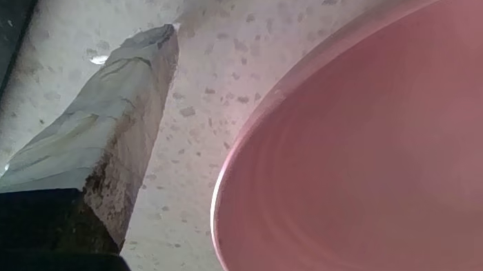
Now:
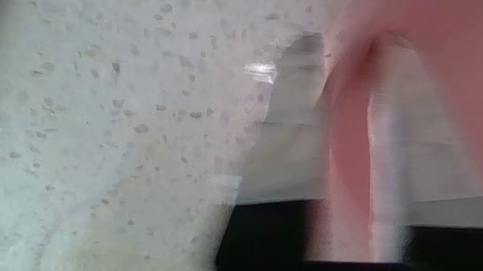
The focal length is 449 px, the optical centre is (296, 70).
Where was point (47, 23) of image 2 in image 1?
[109, 0]
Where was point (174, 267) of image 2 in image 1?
[205, 256]
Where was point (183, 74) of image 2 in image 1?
[237, 56]
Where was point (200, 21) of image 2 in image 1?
[259, 3]
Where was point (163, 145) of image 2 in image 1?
[209, 129]
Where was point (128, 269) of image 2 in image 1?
[159, 257]
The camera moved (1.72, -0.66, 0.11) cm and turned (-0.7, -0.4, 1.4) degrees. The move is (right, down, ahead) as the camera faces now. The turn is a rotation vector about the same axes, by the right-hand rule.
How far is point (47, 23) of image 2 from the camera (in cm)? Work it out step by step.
Match in image 1: (109, 0)
Lens distortion: small
With the camera's turn undone = (109, 0) rotated by (0.7, 0.4, -1.4) degrees = (111, -1)
Parallax in x = 111 - 47 = 64 px
Pixels from centre = 111 - 296 = -185 px
Depth = (focal length · move right - pixels from centre · move ahead) / parallax = (449 · 1.72 - (-185) · 0.11) / 64 = (772.28 - (-20.35)) / 64 = 792.63 / 64 = 12.4 cm
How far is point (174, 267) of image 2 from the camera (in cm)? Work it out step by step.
Match in image 1: (205, 256)
Lens distortion: small
With the camera's turn undone = (205, 256) rotated by (0.7, 0.4, -1.4) degrees = (213, 251)
Parallax in x = 213 - 174 = 39 px
Pixels from centre = 213 - 296 = -83 px
Depth = (focal length · move right - pixels from centre · move ahead) / parallax = (449 · 1.72 - (-83) · 0.11) / 39 = (772.28 - (-9.13)) / 39 = 781.41 / 39 = 20.0 cm
